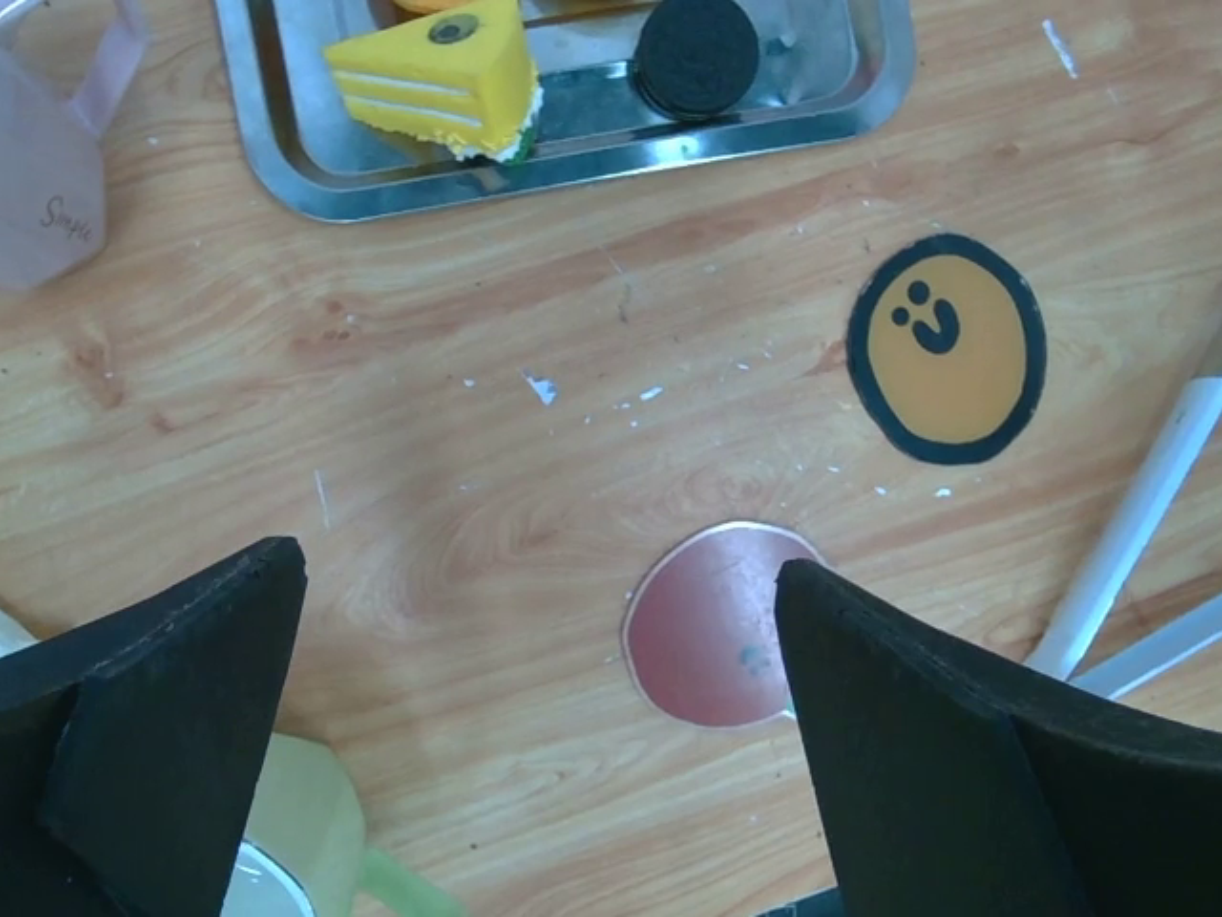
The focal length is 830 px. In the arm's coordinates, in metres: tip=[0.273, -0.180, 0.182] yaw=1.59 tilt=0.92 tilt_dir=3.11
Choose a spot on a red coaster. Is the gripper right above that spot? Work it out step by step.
Red coaster: at (697, 629)
Where the gripper would land: (513, 535)
Gap right in the picture ≈ 0.073 m
Gap up in the picture ≈ -0.036 m
Picture right, in the arm's axes = (cos(yaw), sin(yaw)) = (cos(1.59), sin(1.59)) = (-0.019, 1.000)
Picture up, in the arm's axes = (-sin(yaw), cos(yaw)) = (-1.000, -0.019)
Move = gap right * picture right + gap up * picture up = 0.073 * (-0.019, 1.000) + (-0.036) * (-1.000, -0.019) = (0.035, 0.074) m
Target = tip + move = (0.273, -0.180) + (0.035, 0.074) = (0.308, -0.106) m
Distance to move = sqrt(0.035^2 + 0.074^2) = 0.082 m
Lined up (within 0.02 m)? 0.082 >= 0.02, so no
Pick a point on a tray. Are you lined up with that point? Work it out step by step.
Tray: at (350, 172)
Where the gripper would land: (513, 535)
Gap right in the picture ≈ -0.064 m
Gap up in the picture ≈ 0.136 m
Picture right, in the arm's axes = (cos(yaw), sin(yaw)) = (cos(1.59), sin(1.59)) = (-0.019, 1.000)
Picture up, in the arm's axes = (-sin(yaw), cos(yaw)) = (-1.000, -0.019)
Move = gap right * picture right + gap up * picture up = -0.064 * (-0.019, 1.000) + 0.136 * (-1.000, -0.019) = (-0.135, -0.067) m
Target = tip + move = (0.273, -0.180) + (-0.135, -0.067) = (0.138, -0.247) m
Distance to move = sqrt((-0.135)^2 + (-0.067)^2) = 0.151 m
Lined up (within 0.02 m)? 0.151 >= 0.02, so no
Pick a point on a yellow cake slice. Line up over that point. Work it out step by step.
Yellow cake slice: at (434, 75)
Where the gripper would land: (513, 535)
Gap right in the picture ≈ -0.030 m
Gap up in the picture ≈ 0.152 m
Picture right, in the arm's axes = (cos(yaw), sin(yaw)) = (cos(1.59), sin(1.59)) = (-0.019, 1.000)
Picture up, in the arm's axes = (-sin(yaw), cos(yaw)) = (-1.000, -0.019)
Move = gap right * picture right + gap up * picture up = -0.030 * (-0.019, 1.000) + 0.152 * (-1.000, -0.019) = (-0.151, -0.033) m
Target = tip + move = (0.273, -0.180) + (-0.151, -0.033) = (0.122, -0.213) m
Distance to move = sqrt((-0.151)^2 + (-0.033)^2) = 0.155 m
Lined up before the move (within 0.02 m)? 0.155 >= 0.02, so no
